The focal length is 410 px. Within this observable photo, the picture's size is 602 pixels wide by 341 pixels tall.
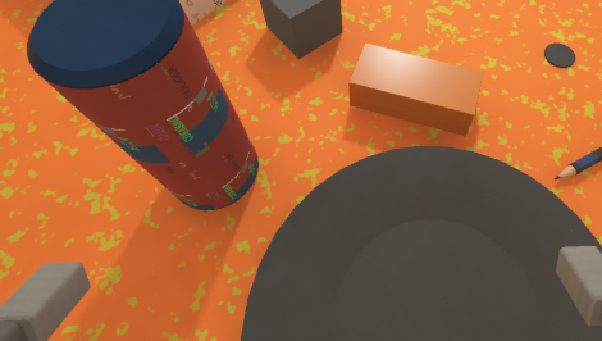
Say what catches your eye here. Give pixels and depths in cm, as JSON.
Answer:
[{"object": "cube", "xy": [301, 8], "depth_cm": 27.2}, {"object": "plate", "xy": [427, 303], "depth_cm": 22.3}, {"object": "coin", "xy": [560, 55], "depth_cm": 27.4}, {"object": "can", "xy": [146, 86], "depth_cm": 15.7}, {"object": "block", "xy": [415, 89], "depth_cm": 25.0}]

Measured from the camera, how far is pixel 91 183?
289mm

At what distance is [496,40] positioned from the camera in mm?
290

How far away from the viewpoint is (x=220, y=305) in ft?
0.806

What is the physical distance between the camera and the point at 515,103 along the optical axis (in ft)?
0.873

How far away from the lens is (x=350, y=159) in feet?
0.880

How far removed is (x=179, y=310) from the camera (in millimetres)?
248

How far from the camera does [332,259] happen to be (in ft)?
0.777

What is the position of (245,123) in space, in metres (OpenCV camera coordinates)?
(-0.035, -0.034, 0.291)

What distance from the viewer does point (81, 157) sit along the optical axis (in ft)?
0.977
